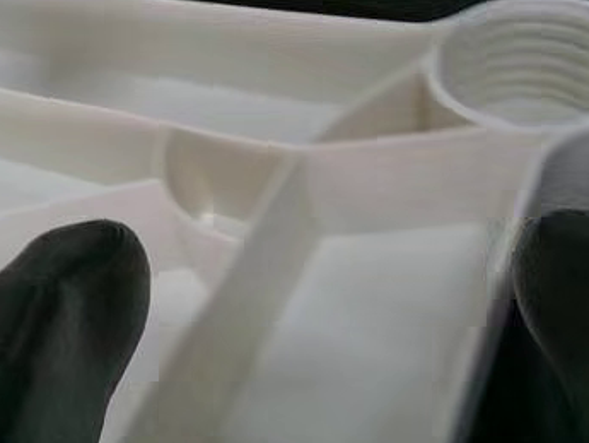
As far as I can tell, the spot at pixel <16, 414> is 6.1 centimeters from the camera.
As far as I can tell, the spot at pixel <567, 245> is 9.4 centimeters from the camera.
The depth offset of the spot at pixel <263, 378> relative to the spot at pixel <123, 250> is 5.7 centimeters.
As far as I can tell, the spot at pixel <101, 399> is 9.1 centimeters from the camera.
The 3D distance between the spot at pixel <16, 414> and the spot at pixel <567, 245> comes to 7.1 centimeters.
Checking the spot at pixel <23, 277> against the spot at pixel <528, 248>, the farther from the camera turns out to be the spot at pixel <528, 248>.
Taking depth into account, the spot at pixel <263, 378> and the spot at pixel <23, 277> are 8.4 centimeters apart.
